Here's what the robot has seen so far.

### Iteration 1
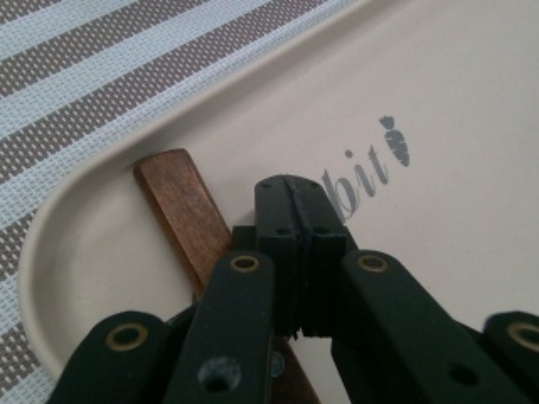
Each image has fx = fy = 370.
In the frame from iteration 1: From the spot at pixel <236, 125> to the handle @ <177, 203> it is 3.7 centimetres.

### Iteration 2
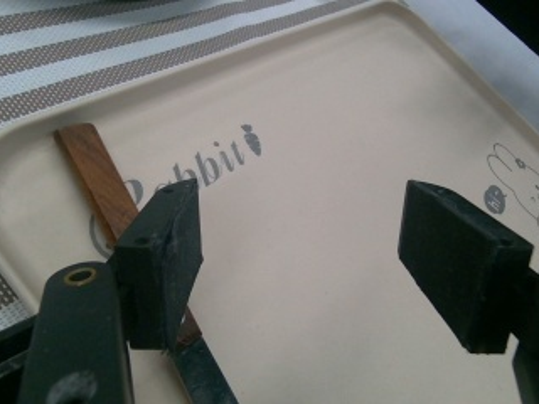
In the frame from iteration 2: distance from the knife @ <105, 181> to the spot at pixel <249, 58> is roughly 12.7 centimetres
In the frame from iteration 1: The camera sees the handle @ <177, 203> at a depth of 9.4 centimetres.
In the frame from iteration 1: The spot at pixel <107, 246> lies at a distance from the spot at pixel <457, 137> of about 13.3 centimetres.
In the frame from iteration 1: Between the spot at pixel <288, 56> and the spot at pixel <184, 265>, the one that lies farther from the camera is the spot at pixel <288, 56>.
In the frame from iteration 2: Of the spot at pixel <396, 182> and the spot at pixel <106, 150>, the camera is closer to the spot at pixel <106, 150>.
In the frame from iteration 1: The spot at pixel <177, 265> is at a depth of 10.0 centimetres.
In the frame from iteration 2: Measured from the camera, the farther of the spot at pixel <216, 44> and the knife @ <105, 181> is the spot at pixel <216, 44>.
